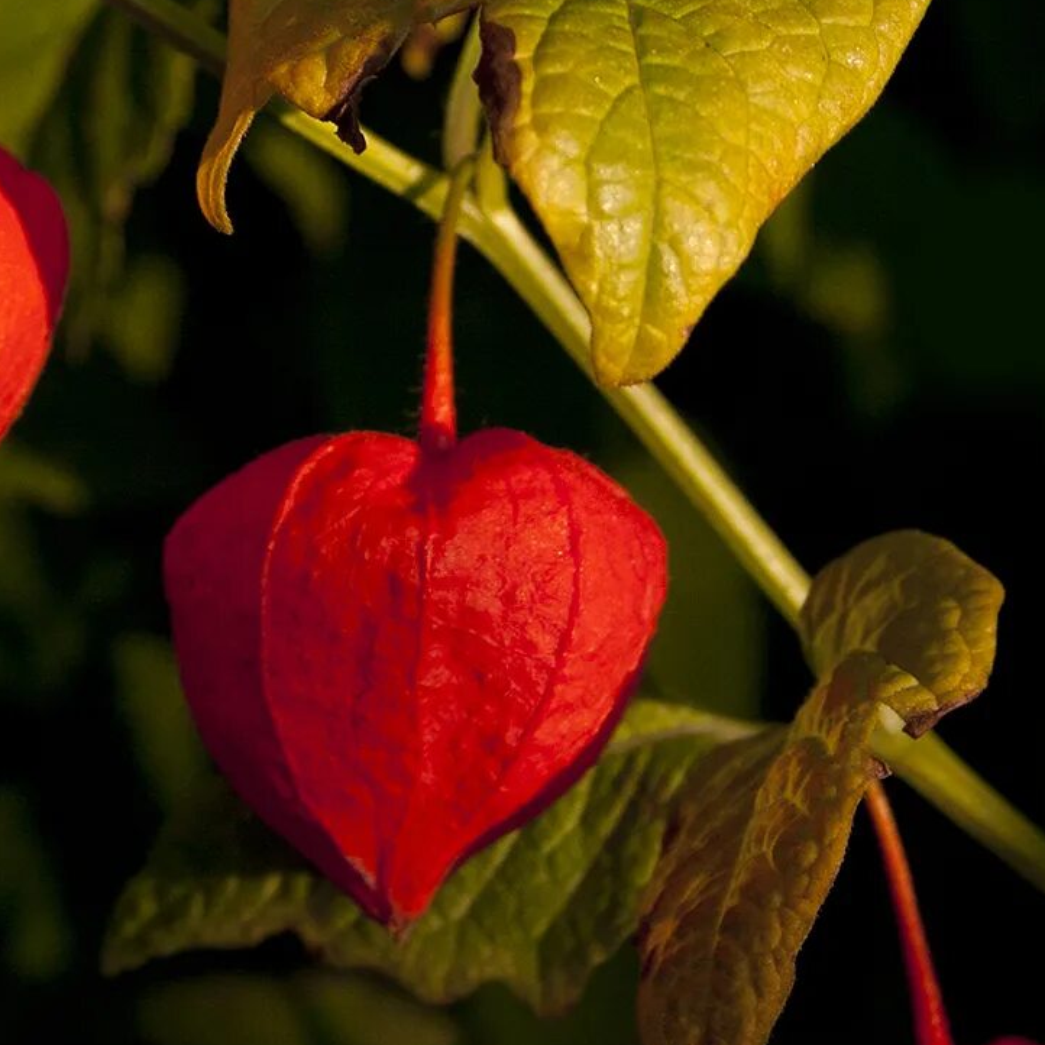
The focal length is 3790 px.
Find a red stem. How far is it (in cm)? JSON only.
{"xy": [440, 322], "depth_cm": 37.5}
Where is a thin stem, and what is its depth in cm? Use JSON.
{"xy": [750, 547], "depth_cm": 40.8}
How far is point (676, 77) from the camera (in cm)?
32.9
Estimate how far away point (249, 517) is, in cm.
36.3
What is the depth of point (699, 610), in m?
0.532
